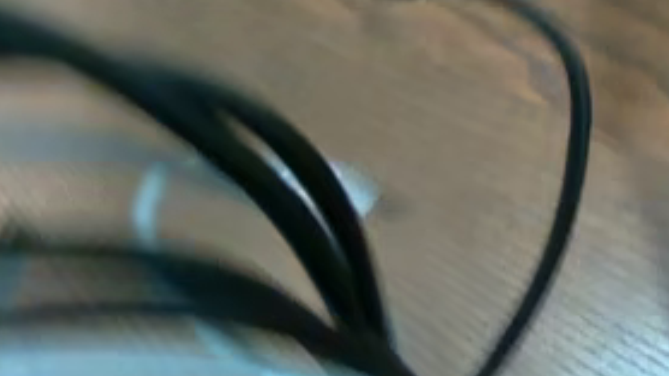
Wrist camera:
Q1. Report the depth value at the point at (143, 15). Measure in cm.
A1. 41.2 cm

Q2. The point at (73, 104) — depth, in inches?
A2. 17.9 in

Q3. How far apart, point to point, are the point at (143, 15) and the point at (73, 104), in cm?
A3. 7.4 cm

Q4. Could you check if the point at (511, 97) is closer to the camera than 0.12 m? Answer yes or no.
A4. no

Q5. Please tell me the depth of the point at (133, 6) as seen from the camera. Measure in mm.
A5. 420 mm

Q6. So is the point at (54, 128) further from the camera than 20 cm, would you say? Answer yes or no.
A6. yes

